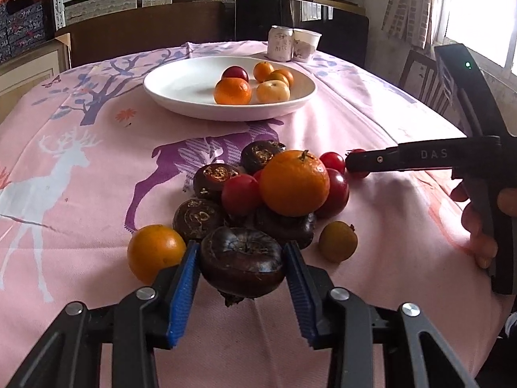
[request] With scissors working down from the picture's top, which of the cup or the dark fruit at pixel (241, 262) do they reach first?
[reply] the cup
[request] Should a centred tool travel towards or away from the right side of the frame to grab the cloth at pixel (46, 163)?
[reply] away from
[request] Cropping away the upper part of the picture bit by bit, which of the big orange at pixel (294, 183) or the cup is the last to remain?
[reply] the big orange
